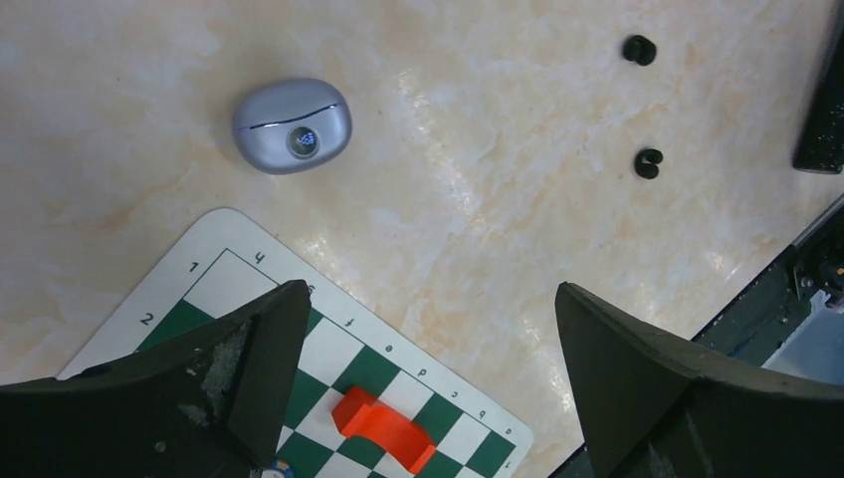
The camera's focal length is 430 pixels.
* **the small orange plastic block depth value:** 29.5 cm.
* **end effector tip to the tiny black C-shaped earbud at (649, 156) distance:** 30.5 cm.
* **the small orange plastic block left or right of hand:** Left.
